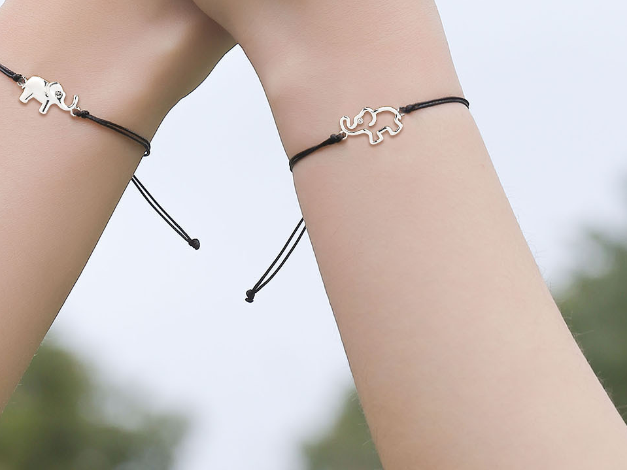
length estimate for the elephant outline charm at pixel (367, 129) (mm): 17
the bracelet at pixel (73, 108) depth (from camera) (mm): 473
lens-to-elephant outline charm at pixel (367, 129) distance (mm): 425
